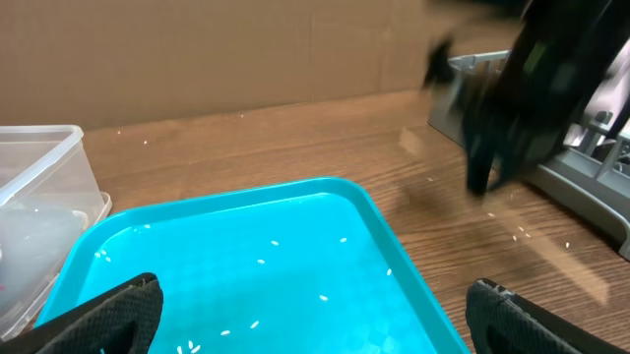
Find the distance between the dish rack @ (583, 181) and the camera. I'd say 0.333 m.
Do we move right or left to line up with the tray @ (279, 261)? Easy: left.
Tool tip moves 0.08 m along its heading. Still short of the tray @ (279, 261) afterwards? yes
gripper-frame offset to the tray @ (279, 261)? It's 0.034 m left, 0.131 m down and 0.166 m forward.
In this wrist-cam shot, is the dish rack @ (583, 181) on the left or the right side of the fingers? Hmm, right.
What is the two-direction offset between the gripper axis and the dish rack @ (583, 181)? It's 0.282 m right and 0.078 m down.
